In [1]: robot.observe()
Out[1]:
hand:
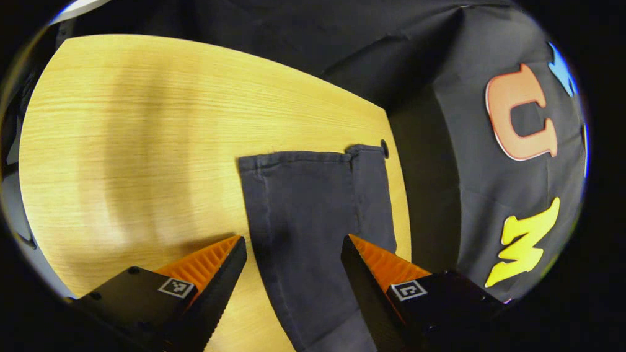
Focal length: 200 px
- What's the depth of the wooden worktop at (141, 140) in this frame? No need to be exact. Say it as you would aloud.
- ten centimetres
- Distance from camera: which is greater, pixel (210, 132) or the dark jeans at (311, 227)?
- the dark jeans at (311, 227)
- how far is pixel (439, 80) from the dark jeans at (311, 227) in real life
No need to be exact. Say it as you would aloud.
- fifty-five centimetres
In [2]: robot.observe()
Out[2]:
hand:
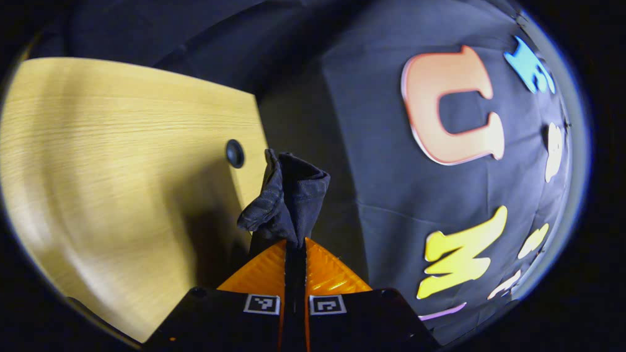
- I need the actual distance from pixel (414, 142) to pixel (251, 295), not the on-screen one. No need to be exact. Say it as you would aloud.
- thirty-nine centimetres
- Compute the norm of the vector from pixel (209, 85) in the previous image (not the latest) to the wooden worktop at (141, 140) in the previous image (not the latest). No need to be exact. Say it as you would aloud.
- nine centimetres
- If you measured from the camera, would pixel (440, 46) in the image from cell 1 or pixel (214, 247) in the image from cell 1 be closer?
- pixel (214, 247) in the image from cell 1
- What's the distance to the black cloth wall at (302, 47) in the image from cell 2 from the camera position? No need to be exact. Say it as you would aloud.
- thirty-three centimetres
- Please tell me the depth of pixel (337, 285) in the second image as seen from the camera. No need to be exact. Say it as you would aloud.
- nine centimetres
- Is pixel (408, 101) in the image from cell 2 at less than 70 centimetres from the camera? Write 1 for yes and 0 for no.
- 1
